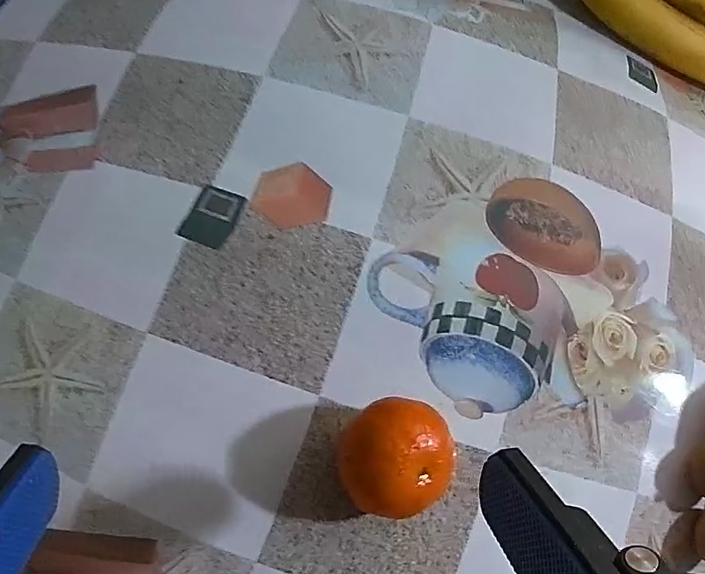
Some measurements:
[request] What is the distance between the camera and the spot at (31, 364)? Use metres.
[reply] 0.166
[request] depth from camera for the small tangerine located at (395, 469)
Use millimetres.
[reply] 137
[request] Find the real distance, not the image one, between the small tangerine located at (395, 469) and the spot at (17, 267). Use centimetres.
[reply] 16.9
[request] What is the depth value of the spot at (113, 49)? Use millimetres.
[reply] 216
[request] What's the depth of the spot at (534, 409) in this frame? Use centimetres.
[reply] 17.7
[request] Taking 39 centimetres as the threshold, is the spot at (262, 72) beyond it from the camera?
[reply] No
